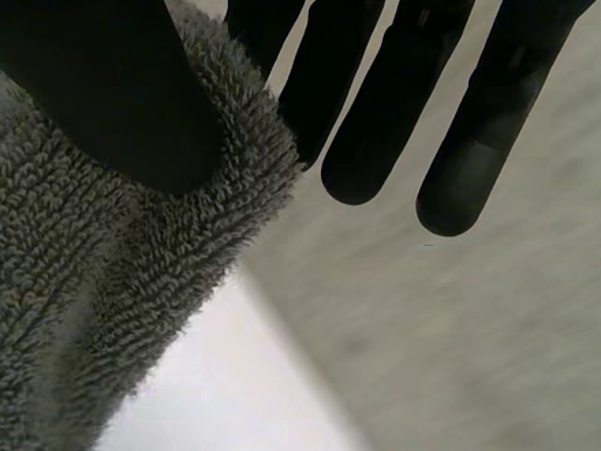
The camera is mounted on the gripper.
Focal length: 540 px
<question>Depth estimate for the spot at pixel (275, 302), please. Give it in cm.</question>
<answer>About 68 centimetres.</answer>
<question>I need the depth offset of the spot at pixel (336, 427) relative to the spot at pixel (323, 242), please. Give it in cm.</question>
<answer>About -13 centimetres.</answer>
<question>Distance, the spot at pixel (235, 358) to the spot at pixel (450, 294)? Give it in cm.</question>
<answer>About 27 centimetres.</answer>
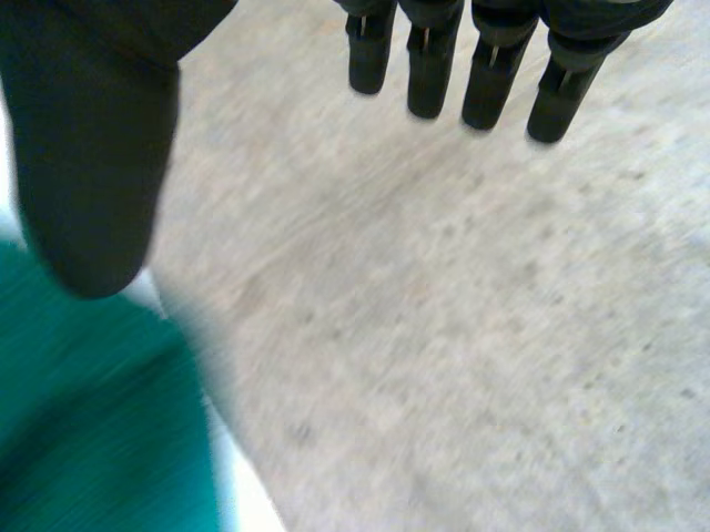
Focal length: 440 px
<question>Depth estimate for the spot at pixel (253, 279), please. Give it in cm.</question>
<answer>About 57 centimetres.</answer>
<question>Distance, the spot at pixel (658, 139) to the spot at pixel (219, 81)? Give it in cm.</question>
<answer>About 60 centimetres.</answer>
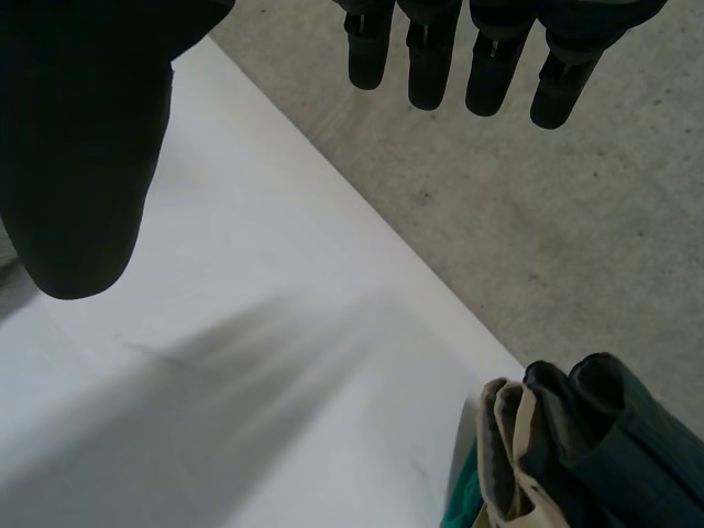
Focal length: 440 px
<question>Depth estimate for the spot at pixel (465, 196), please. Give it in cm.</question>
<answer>About 66 centimetres.</answer>
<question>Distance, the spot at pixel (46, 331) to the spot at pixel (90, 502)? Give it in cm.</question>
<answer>About 9 centimetres.</answer>
